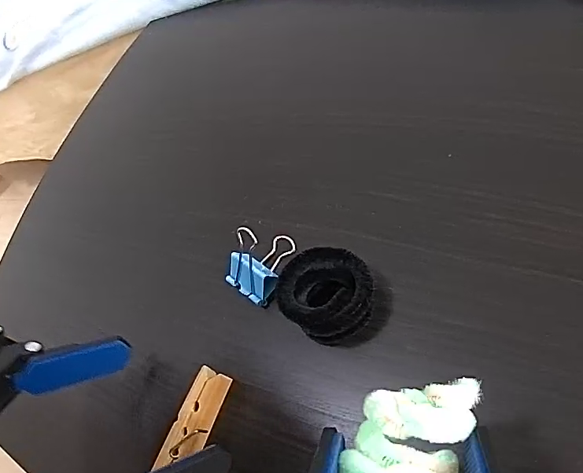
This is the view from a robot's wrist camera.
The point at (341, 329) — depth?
approx. 180 millimetres

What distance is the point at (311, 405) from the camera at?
approx. 182 millimetres

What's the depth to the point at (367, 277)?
approx. 185 millimetres

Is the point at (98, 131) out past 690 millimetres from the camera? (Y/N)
N

